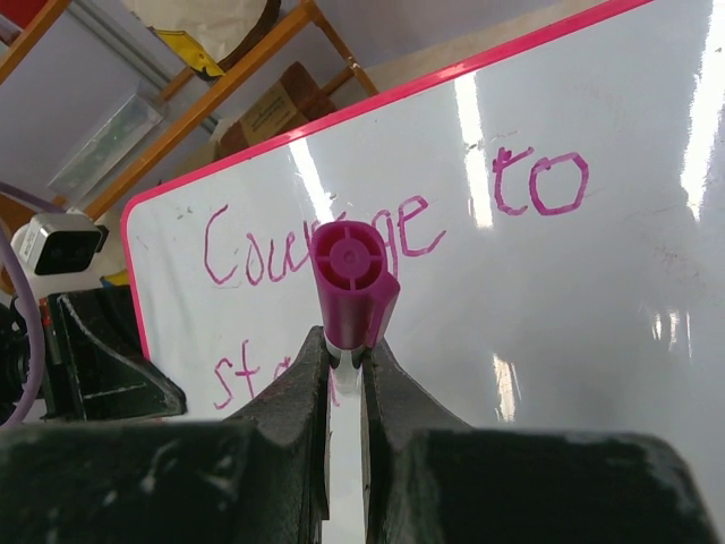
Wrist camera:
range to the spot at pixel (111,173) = 534 mm
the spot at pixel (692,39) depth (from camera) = 143 mm
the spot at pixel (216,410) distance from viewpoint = 285 mm
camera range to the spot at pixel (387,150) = 203 mm
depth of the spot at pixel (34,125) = 653 mm
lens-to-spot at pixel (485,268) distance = 184 mm
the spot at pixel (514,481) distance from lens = 32 mm
